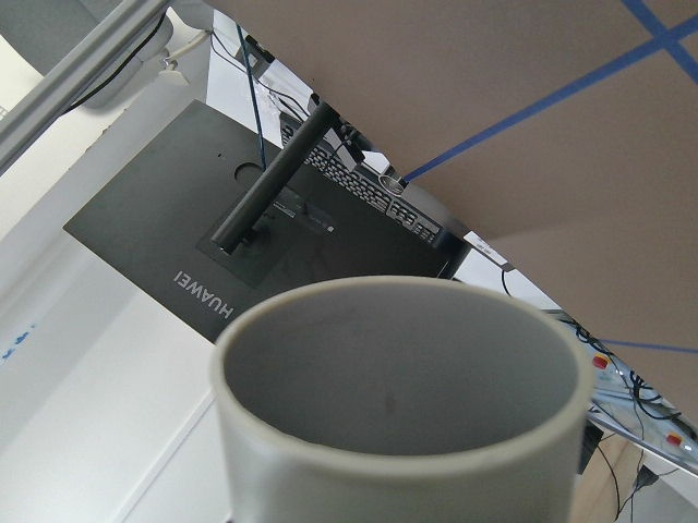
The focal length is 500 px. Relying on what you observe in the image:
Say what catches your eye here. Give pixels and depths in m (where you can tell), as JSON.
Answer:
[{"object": "cup", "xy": [398, 381]}, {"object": "black monitor", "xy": [219, 251], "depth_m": 0.748}]

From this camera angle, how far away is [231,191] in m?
0.777

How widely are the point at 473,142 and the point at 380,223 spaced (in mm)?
240

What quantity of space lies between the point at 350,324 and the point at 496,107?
1.312ft

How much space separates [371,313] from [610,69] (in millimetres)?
342

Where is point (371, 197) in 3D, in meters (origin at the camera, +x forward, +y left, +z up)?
(0.782, -0.033, 0.096)

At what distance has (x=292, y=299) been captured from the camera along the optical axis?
0.153m

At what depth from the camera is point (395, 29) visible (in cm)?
48.4

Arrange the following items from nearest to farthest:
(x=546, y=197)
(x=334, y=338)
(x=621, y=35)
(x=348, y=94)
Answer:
(x=334, y=338) < (x=621, y=35) < (x=546, y=197) < (x=348, y=94)

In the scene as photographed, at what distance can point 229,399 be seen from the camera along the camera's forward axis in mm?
120

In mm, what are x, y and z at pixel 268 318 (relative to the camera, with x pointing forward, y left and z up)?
(151, 24, -18)

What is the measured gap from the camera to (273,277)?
75.1cm

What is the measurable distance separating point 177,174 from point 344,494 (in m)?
0.755

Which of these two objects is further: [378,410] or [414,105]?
[414,105]

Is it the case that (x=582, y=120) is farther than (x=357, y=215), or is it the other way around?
(x=357, y=215)

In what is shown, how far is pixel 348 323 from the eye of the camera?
0.515 feet

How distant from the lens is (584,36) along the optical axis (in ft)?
1.245

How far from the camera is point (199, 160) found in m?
0.795
